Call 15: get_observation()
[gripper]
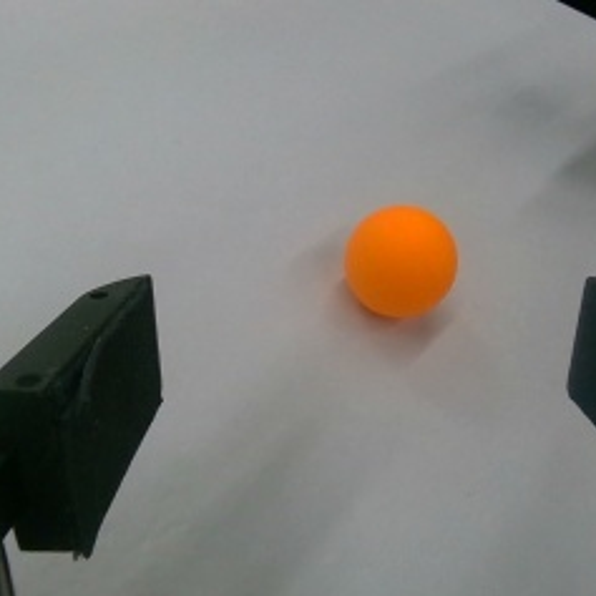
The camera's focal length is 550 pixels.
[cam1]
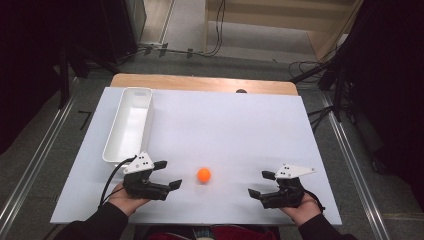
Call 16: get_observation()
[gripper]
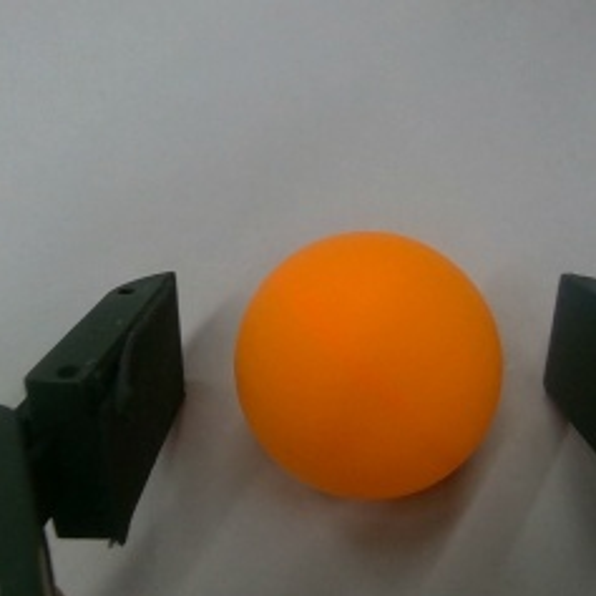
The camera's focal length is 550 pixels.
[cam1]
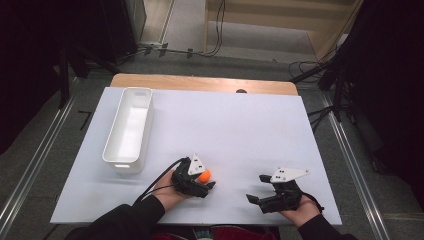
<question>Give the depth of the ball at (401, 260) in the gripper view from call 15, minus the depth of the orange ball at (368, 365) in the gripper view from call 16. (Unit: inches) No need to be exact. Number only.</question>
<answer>4</answer>
